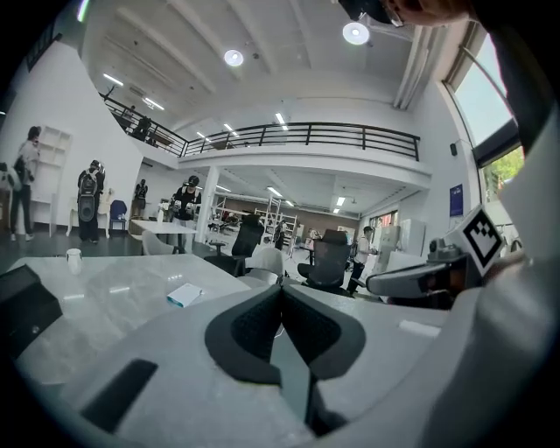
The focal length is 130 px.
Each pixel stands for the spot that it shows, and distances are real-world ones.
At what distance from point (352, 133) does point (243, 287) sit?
3.79 m

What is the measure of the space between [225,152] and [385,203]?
545.6 cm

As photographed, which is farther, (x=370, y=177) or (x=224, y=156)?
(x=224, y=156)

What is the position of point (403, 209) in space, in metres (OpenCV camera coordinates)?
(3.413, -0.314, 2.888)

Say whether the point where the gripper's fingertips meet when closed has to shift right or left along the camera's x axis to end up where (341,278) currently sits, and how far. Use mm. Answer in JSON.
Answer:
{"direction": "right", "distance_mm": 785}

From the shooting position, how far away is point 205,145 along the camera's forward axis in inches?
172.38

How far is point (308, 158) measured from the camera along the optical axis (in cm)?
273.5

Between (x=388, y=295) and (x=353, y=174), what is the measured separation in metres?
3.02

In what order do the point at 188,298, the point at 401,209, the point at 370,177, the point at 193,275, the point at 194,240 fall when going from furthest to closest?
1. the point at 194,240
2. the point at 401,209
3. the point at 370,177
4. the point at 193,275
5. the point at 188,298

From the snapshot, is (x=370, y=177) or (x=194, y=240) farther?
(x=194, y=240)

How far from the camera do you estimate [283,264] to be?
1393 mm

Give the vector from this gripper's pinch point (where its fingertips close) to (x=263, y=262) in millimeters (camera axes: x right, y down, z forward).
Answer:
(-214, 443, 1429)

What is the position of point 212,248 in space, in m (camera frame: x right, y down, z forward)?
(-2.069, 0.822, 3.675)

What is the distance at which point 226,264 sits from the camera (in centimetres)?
157.4

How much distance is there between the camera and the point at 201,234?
3635 mm

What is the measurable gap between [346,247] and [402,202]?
3.05 metres

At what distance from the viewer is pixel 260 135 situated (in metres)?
3.69

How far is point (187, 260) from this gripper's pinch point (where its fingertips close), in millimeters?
977

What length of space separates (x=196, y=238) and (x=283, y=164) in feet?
10.88

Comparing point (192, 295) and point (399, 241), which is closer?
point (192, 295)

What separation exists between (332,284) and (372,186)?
337.2cm

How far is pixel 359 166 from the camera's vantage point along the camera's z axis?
241.1cm

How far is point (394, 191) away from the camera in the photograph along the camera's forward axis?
316.4cm

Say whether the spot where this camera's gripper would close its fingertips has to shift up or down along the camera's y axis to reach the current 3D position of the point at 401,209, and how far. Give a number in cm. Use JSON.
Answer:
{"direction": "up", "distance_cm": 37.8}

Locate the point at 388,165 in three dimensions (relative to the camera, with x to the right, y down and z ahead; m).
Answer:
(2.289, -1.170, 2.225)

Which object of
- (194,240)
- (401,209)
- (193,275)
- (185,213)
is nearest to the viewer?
(193,275)

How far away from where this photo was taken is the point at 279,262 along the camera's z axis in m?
1.44
